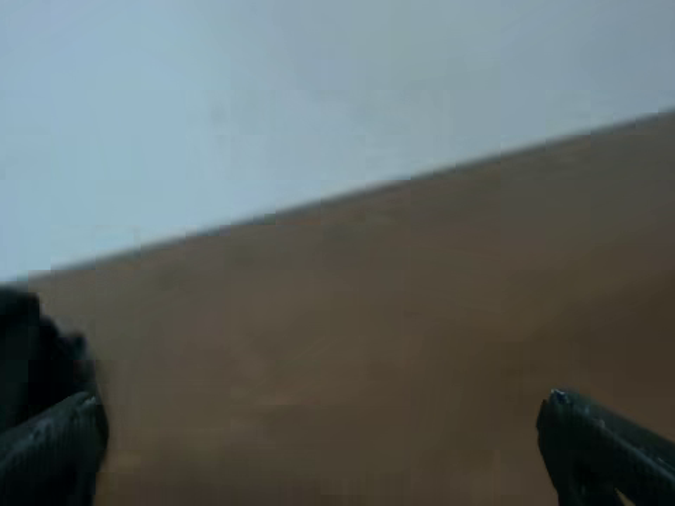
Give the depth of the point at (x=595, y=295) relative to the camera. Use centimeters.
~39.1 centimeters
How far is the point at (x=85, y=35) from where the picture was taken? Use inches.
~18.7 inches
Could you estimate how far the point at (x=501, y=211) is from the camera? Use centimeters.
~54.6 centimeters
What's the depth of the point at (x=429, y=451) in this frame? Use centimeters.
~28.0 centimeters
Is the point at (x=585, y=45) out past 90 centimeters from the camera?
no
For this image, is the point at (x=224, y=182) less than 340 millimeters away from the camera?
no
